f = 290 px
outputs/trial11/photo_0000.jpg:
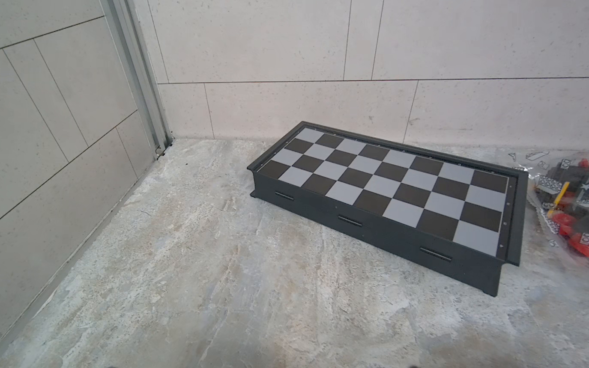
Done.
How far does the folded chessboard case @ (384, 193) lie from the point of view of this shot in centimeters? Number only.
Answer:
28.9
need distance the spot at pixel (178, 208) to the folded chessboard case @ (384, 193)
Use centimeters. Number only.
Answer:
22.9
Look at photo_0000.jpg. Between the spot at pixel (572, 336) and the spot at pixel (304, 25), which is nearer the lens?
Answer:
spot at pixel (572, 336)
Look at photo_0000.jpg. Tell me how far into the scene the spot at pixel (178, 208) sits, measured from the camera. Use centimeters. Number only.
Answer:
32.9
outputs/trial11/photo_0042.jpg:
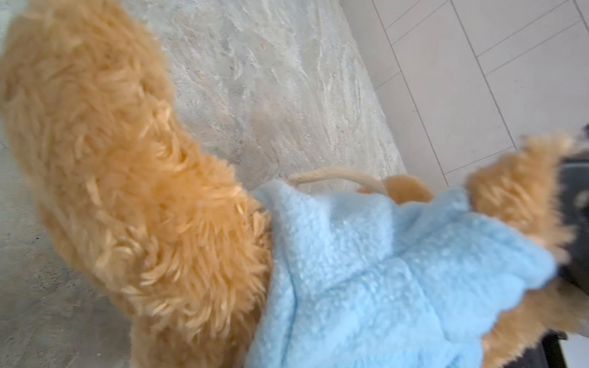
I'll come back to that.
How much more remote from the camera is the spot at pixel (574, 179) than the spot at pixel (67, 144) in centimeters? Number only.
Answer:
3.7
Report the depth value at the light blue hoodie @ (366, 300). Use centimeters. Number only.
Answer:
8.1
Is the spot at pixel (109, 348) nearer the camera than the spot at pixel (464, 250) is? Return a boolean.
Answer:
false
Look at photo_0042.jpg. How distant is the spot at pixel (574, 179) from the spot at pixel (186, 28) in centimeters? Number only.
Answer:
34.5
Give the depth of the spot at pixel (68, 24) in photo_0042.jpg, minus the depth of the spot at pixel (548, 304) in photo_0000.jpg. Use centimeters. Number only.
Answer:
-16.9
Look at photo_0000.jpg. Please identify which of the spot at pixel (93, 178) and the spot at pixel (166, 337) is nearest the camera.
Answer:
spot at pixel (166, 337)
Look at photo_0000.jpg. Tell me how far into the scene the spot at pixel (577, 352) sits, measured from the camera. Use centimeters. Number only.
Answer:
21.3
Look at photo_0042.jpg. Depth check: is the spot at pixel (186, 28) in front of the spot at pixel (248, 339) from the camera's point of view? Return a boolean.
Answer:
false
